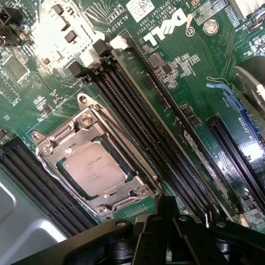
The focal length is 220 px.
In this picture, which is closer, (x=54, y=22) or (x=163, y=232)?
(x=163, y=232)

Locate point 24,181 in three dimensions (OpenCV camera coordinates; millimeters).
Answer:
(-97, 44, 201)

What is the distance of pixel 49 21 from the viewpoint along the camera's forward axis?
141 millimetres

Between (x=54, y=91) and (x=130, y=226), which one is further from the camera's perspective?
(x=54, y=91)

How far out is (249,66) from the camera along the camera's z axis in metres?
0.080

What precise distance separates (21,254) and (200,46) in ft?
0.715

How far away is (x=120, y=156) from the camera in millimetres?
161

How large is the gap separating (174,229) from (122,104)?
8.6 centimetres

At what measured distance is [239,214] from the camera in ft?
0.476

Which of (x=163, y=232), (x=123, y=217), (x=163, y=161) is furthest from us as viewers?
(x=123, y=217)

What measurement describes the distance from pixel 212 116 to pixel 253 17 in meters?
0.059

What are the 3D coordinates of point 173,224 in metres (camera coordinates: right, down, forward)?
(0.020, 0.044, 0.102)

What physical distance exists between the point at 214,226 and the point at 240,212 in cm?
6.9

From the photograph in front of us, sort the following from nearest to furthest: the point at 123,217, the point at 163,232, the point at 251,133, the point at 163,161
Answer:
1. the point at 163,232
2. the point at 251,133
3. the point at 163,161
4. the point at 123,217

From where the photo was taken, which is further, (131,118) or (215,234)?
(131,118)

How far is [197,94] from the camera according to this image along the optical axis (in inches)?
5.32

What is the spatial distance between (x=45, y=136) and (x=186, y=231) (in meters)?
0.134

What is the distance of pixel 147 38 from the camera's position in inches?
5.10

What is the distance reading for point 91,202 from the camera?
7.47 inches

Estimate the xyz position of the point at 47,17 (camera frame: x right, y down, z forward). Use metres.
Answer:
(-0.053, -0.072, 0.140)

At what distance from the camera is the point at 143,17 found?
12.6 cm

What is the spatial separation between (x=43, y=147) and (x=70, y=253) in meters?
0.114

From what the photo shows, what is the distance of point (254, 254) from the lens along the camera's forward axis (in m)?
0.078
